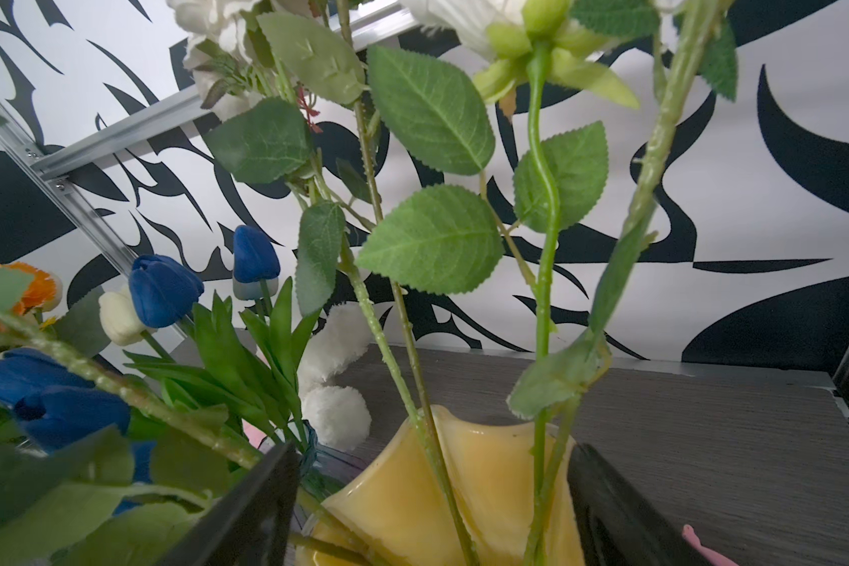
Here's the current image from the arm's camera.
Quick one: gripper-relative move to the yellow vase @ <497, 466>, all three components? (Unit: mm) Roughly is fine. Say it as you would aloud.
Right by twenty-five millimetres, down by seventy-three millimetres and forward by forty-eight millimetres

